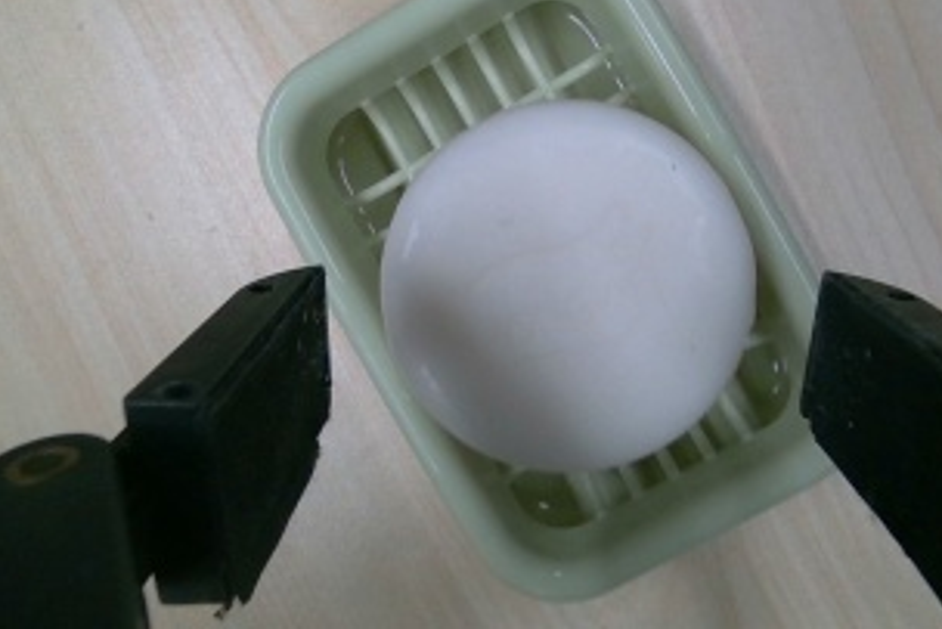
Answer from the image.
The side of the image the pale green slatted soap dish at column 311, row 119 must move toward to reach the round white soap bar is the right.
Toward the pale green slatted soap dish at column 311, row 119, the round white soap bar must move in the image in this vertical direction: up.
